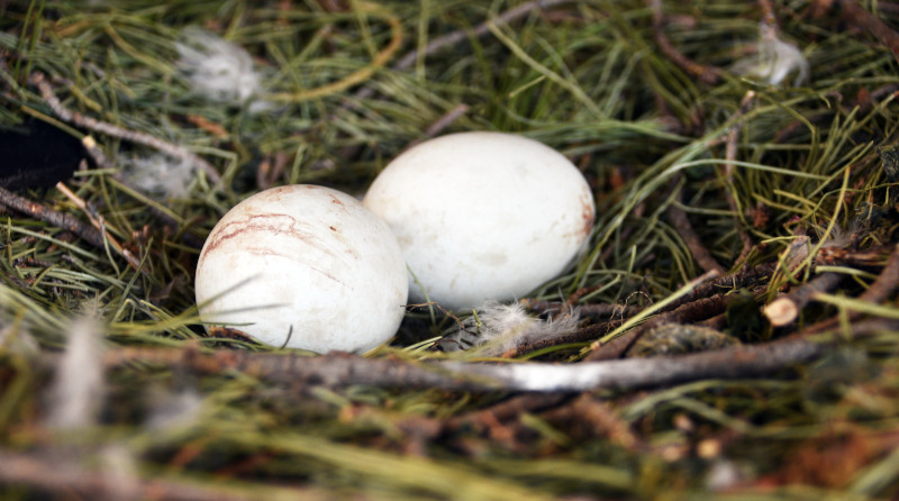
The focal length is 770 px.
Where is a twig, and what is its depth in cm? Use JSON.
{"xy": [688, 298], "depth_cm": 23.1}
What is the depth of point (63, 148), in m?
0.273
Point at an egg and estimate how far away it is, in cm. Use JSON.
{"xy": [482, 215], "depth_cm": 24.2}
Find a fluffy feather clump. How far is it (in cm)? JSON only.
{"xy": [504, 329], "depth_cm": 22.5}
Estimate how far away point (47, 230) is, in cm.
25.5
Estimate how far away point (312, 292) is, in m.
0.213
